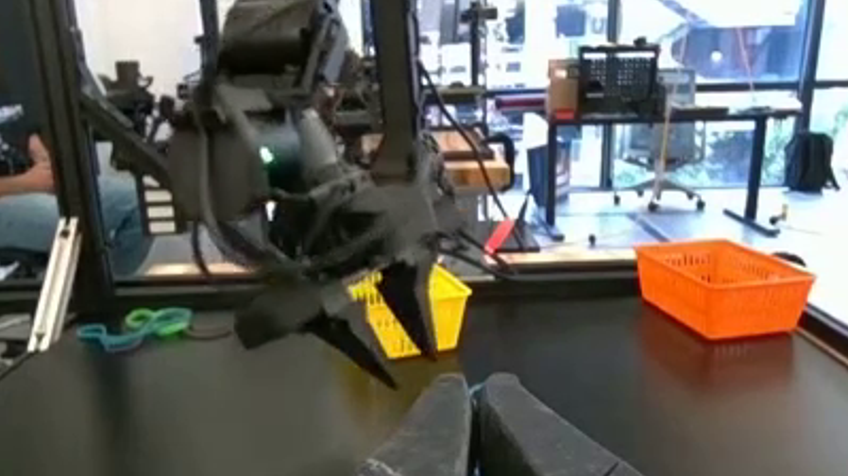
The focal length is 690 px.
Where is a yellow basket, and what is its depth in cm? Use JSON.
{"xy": [451, 294], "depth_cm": 62.9}
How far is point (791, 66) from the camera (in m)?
3.64
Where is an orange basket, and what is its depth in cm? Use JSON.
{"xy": [730, 290], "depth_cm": 62.2}
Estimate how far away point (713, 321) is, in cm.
63.0
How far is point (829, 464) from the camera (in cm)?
42.1
